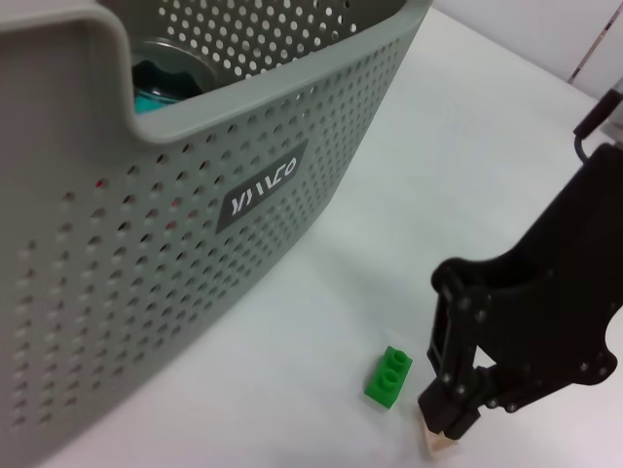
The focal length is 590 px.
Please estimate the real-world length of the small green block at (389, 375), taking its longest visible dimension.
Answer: 3.1 cm
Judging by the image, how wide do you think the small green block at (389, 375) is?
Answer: 1.6 cm
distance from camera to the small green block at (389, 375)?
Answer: 30.8 cm
